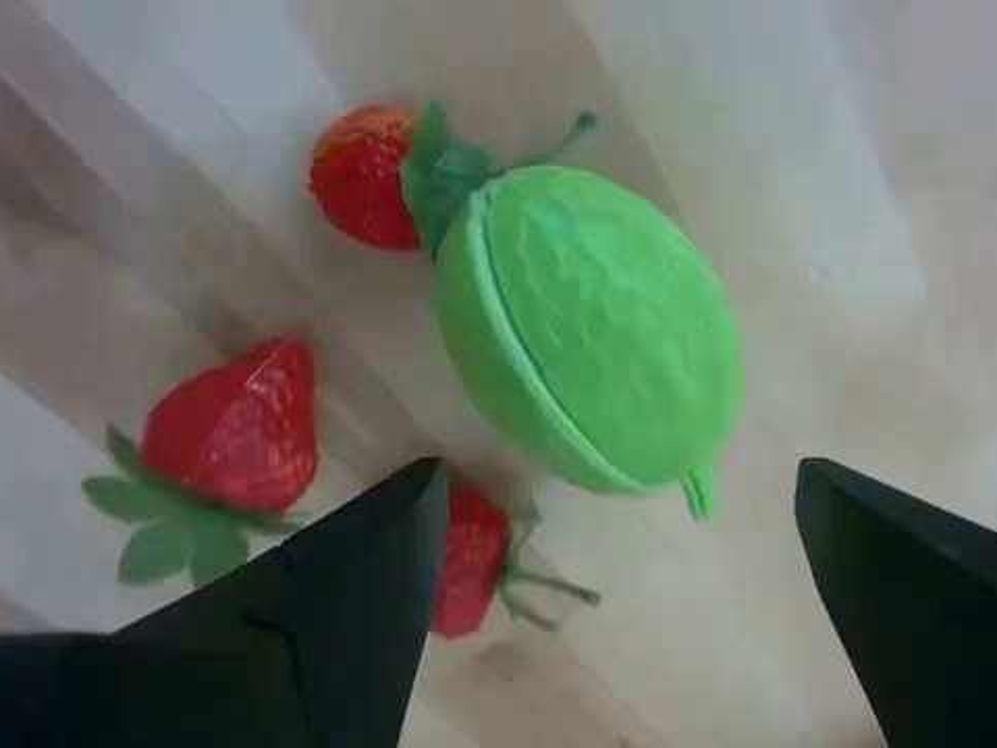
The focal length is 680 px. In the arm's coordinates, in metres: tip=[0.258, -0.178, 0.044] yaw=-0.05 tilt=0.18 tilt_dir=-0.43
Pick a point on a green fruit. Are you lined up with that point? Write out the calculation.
Green fruit: pixel (586, 314)
Spot straight below the gripper: (625, 449)
Gap right in the image ~ -0.006 m
Gap up in the image ~ 0.025 m
Image right, in the arm's axes = (cos(yaw), sin(yaw)) = (cos(-0.05), sin(-0.05)) = (0.999, -0.050)
Image up, in the arm's axes = (-sin(yaw), cos(yaw)) = (0.050, 0.999)
Move = gap right * image right + gap up * image up = -0.006 * (0.999, -0.050) + 0.025 * (0.050, 0.999) = (-0.005, 0.025) m
Goal = tip + move = (0.258, -0.178) + (-0.005, 0.025) = (0.253, -0.153) m
Distance to move = sqrt((-0.005)**2 + 0.025**2) = 0.025 m
Lined up (within 0.02 m)? 0.025 >= 0.02, so no
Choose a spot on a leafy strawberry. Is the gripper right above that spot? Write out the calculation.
Leafy strawberry: pixel (480, 568)
Spot straight below the gripper: (625, 449)
Gap right in the image ~ -0.026 m
Gap up in the image ~ -0.037 m
Image right, in the arm's axes = (cos(yaw), sin(yaw)) = (cos(-0.05), sin(-0.05)) = (0.999, -0.050)
Image up, in the arm's axes = (-sin(yaw), cos(yaw)) = (0.050, 0.999)
Move = gap right * image right + gap up * image up = -0.026 * (0.999, -0.050) + (-0.037) * (0.050, 0.999) = (-0.028, -0.036) m
Goal = tip + move = (0.258, -0.178) + (-0.028, -0.036) = (0.230, -0.214) m
Distance to move = sqrt((-0.028)**2 + (-0.036)**2) = 0.046 m
Lined up (within 0.02 m)? 0.046 >= 0.02, so no
